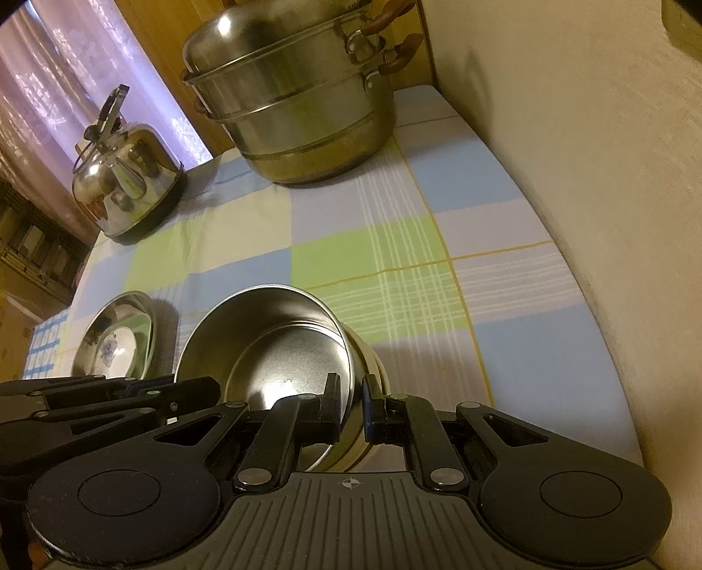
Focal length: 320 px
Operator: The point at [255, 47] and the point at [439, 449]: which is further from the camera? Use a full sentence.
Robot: From the camera's viewpoint, the farther of the point at [255, 47] and the point at [439, 449] is the point at [255, 47].
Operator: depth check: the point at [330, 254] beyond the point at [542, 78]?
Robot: yes
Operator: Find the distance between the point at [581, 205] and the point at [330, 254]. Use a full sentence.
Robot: The point at [581, 205] and the point at [330, 254] sit about 27.1 centimetres from each other.
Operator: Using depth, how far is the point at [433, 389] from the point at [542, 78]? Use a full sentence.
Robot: Between the point at [433, 389] and the point at [542, 78], the distance is 30.2 centimetres.
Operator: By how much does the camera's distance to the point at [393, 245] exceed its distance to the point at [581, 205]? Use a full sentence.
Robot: The point at [393, 245] is more remote from the camera than the point at [581, 205] by 11.8 centimetres.
